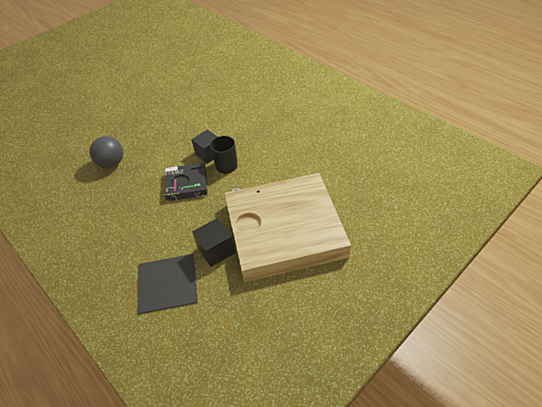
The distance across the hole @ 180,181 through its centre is 37 mm.
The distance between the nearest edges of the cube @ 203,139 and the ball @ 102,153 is 146 mm.
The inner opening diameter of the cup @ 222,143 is 46 mm.
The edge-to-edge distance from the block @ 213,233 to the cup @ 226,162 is 155 mm.
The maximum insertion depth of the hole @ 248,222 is 8 mm.
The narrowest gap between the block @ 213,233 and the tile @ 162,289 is 12 mm.
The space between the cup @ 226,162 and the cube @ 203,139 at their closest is 10 mm.
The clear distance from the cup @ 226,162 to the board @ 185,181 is 19 mm.
